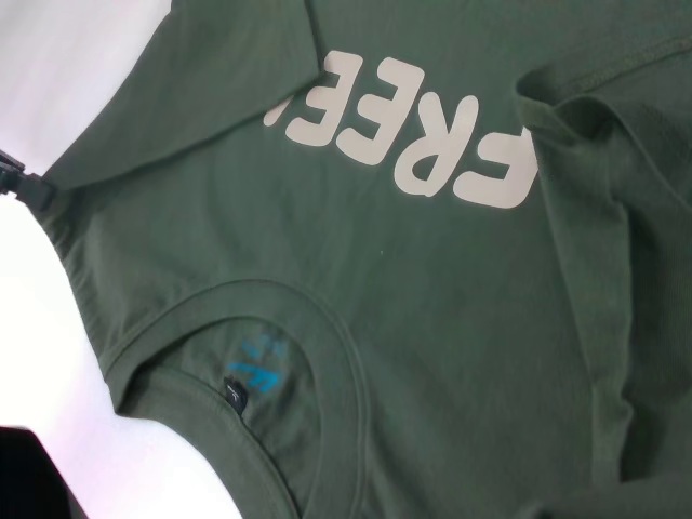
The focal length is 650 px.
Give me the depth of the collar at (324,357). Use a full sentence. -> The depth of the collar at (324,357) is 31 cm.
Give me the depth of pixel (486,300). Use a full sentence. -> The depth of pixel (486,300) is 27 cm.
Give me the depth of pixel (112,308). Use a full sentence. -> The depth of pixel (112,308) is 40 cm.
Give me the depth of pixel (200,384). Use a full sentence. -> The depth of pixel (200,384) is 34 cm.
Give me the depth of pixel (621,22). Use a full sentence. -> The depth of pixel (621,22) is 28 cm.
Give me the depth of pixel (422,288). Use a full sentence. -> The depth of pixel (422,288) is 29 cm.
